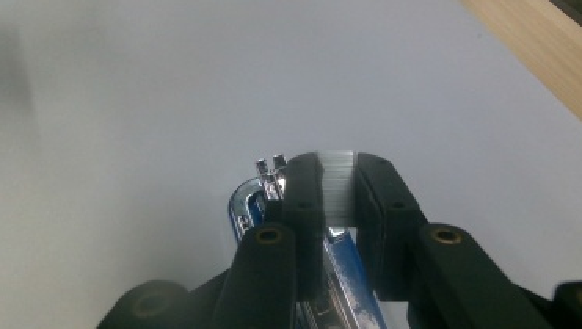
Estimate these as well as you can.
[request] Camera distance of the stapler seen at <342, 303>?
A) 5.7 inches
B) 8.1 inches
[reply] A)
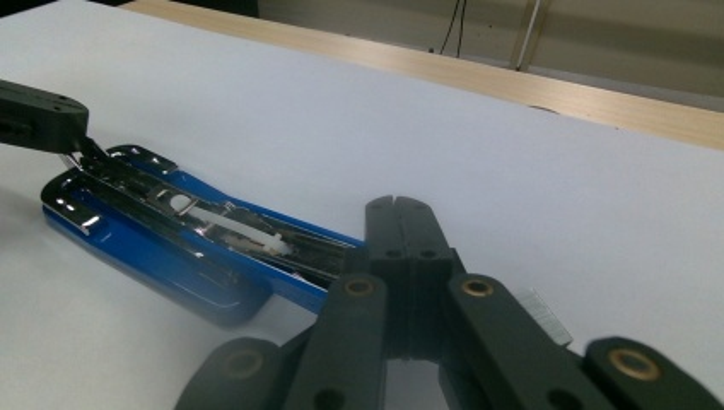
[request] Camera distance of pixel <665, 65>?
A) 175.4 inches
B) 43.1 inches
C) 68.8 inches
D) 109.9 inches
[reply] B)
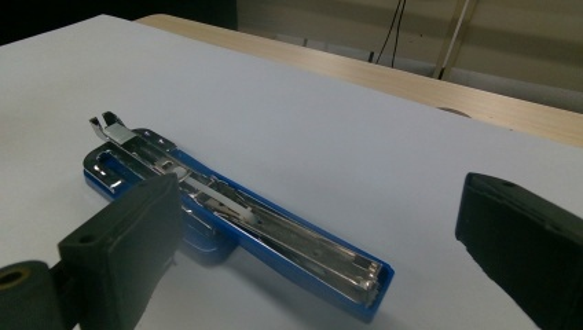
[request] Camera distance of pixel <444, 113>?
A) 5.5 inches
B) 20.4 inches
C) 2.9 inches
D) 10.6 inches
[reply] D)
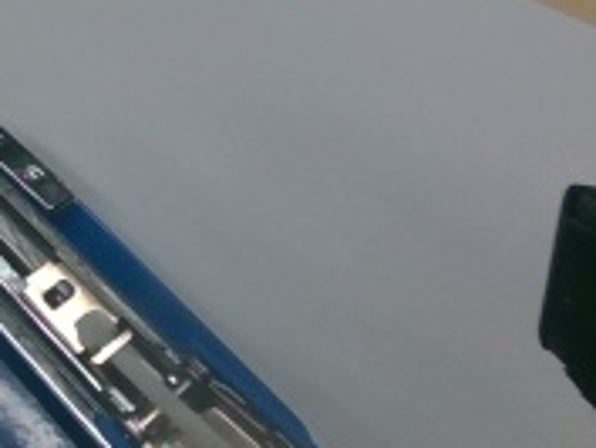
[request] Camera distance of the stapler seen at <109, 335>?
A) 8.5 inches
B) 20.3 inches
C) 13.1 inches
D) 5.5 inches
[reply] D)
